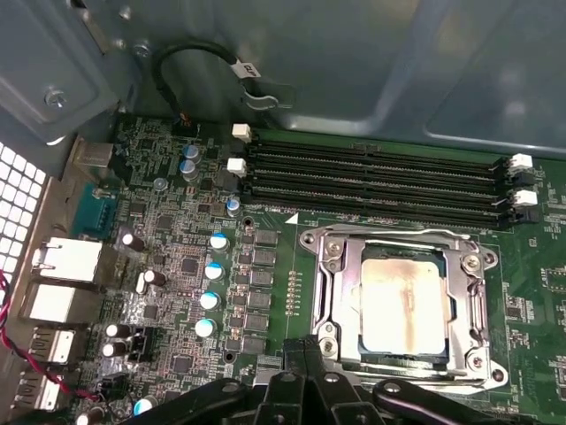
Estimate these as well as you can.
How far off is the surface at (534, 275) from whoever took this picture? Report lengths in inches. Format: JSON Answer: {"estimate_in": 7.0}
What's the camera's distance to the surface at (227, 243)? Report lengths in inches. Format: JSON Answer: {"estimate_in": 6.9}
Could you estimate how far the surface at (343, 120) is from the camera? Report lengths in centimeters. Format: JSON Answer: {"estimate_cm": 19.6}
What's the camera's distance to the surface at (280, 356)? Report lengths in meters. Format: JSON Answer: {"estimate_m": 0.161}
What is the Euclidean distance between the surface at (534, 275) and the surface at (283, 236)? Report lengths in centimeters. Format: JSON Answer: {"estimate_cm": 13.1}
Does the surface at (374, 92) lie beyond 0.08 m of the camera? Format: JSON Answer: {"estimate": true}
